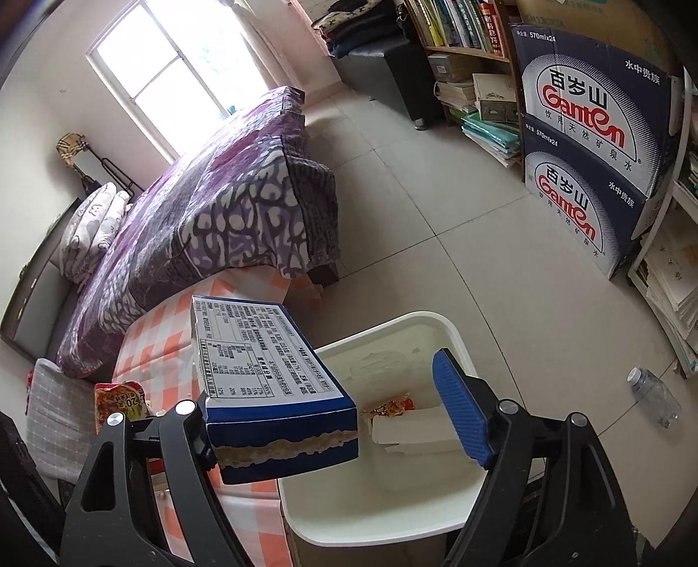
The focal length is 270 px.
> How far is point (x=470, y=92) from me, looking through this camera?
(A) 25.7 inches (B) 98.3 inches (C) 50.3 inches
(A)
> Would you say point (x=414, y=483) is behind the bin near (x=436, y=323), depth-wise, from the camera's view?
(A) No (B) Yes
(B)
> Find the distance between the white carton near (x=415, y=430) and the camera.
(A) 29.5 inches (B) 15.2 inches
(B)
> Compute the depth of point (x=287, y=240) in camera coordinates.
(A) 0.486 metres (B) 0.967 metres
(A)
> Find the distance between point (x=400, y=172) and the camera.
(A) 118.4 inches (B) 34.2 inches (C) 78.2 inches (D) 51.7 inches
(B)
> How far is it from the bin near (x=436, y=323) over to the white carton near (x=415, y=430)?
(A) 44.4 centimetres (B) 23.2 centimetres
(B)
